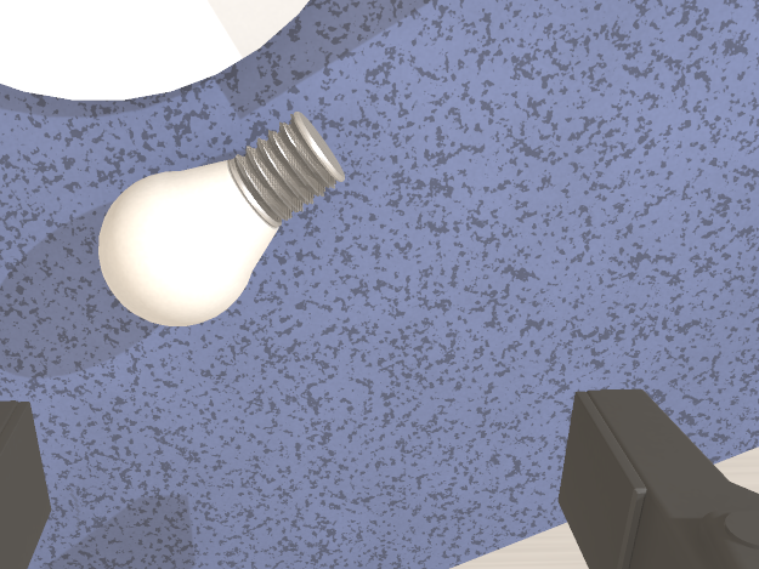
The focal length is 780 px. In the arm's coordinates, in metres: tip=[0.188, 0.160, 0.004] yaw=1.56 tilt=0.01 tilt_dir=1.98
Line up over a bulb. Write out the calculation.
Bulb: pixel (209, 225)
Going straight down, the gripper lands at: (296, 291)
Error right in the image ≈ -0.013 m
Error up in the image ≈ 0.022 m
Image right, in the arm's axes = (cos(yaw), sin(yaw)) = (cos(1.56), sin(1.56)) = (0.011, 1.000)
Image up, in the arm's axes = (-sin(yaw), cos(yaw)) = (-1.000, 0.011)
Move = error right × image right + error up × image up = -0.013 × (0.011, 1.000) + 0.022 × (-1.000, 0.011) = (-0.022, -0.013) m
Target = tip + move = (0.188, 0.160) + (-0.022, -0.013) = (0.166, 0.147) m
Length of the move = √((-0.022)² + (-0.013)²) = 0.026 m
Lined up already (within 0.02 m)? 0.026 ≥ 0.02, so no
